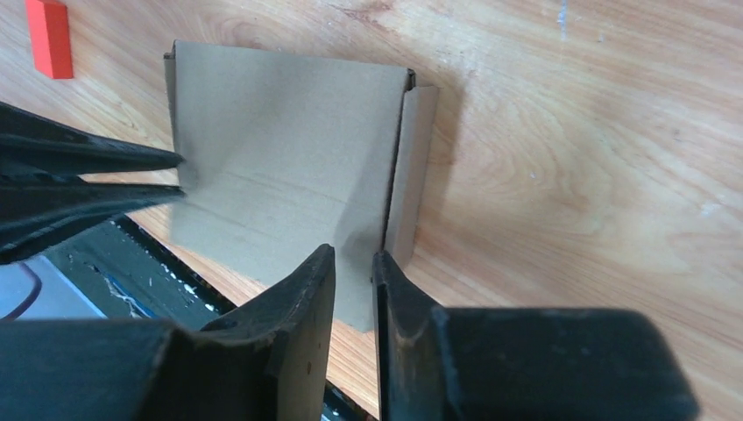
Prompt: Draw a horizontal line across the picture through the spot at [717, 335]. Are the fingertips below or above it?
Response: above

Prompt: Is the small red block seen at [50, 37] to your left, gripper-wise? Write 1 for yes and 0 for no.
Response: 1

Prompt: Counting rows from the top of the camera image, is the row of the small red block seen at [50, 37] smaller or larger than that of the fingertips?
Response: smaller

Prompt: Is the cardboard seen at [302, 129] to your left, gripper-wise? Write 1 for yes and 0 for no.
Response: 1

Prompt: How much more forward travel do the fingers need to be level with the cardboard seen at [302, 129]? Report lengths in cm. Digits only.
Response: 4

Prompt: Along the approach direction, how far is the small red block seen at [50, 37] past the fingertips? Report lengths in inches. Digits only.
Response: 7

